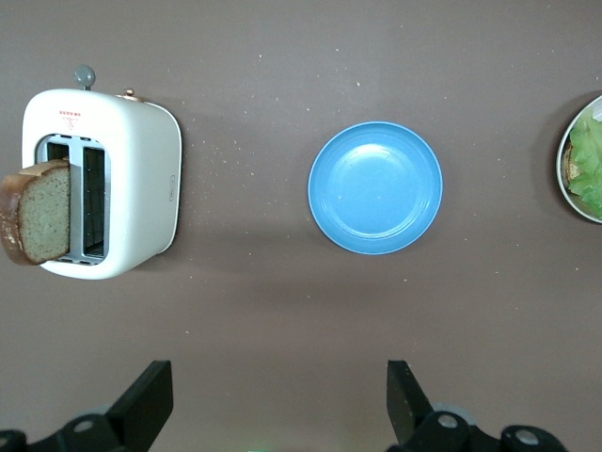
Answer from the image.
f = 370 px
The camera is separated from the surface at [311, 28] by 52.1 centimetres.
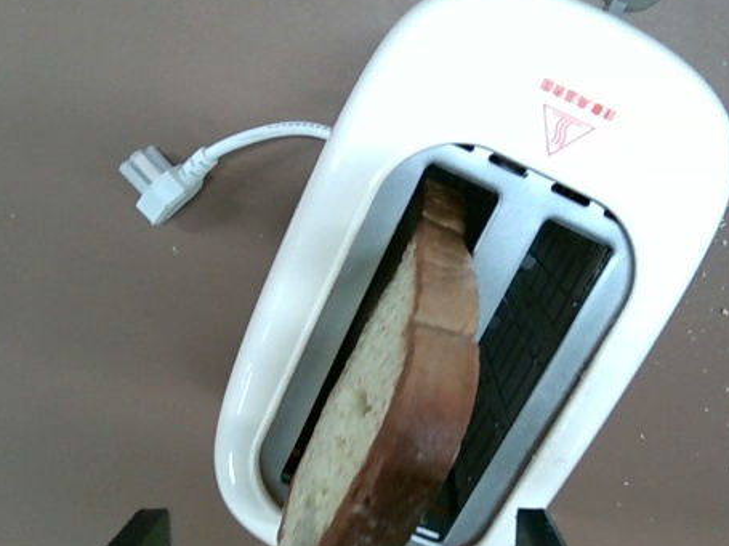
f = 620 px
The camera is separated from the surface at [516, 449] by 21.7 centimetres.
